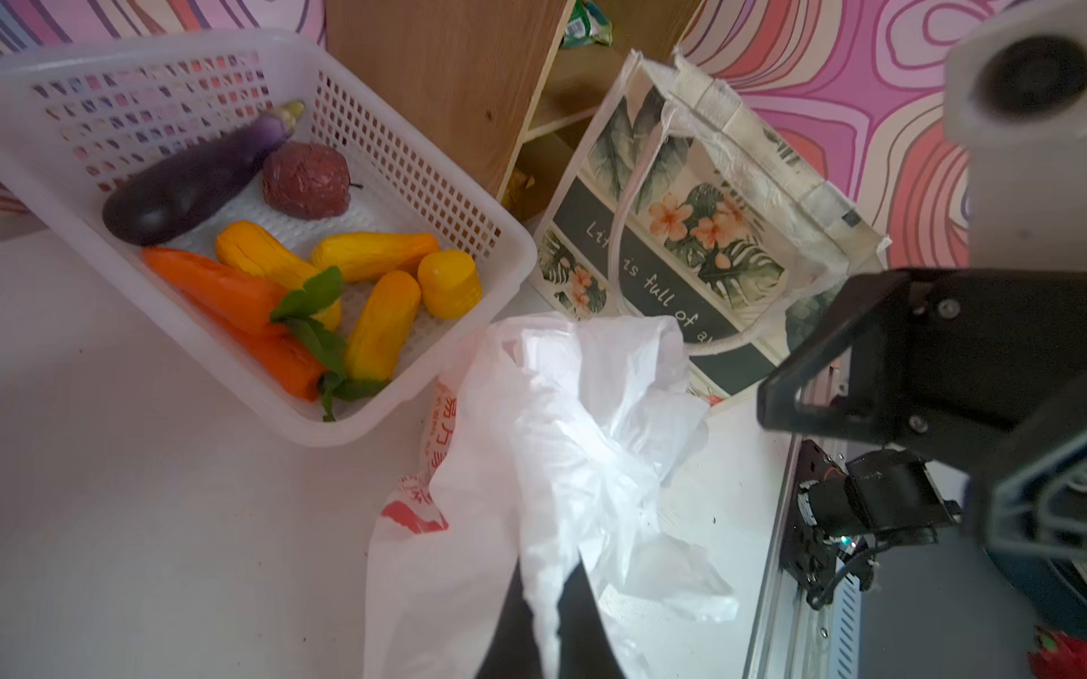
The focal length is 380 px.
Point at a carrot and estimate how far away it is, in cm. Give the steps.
Pixel: (243, 298)
Endpoints: (209, 308), (224, 265)
Apparent span = √((224 − 209)² + (308 − 265)²) = 46 px
Physical span ≈ 3.3 cm
Distance from the camera = focal length × physical span ÷ apparent span = 380 × 3.3 ÷ 46 = 27.3 cm
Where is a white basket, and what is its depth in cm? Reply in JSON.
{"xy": [107, 104], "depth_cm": 30.8}
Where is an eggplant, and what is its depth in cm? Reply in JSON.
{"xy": [175, 194], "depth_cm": 32.1}
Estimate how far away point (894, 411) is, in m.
0.158
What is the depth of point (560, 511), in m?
0.091
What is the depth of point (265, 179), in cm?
36.5
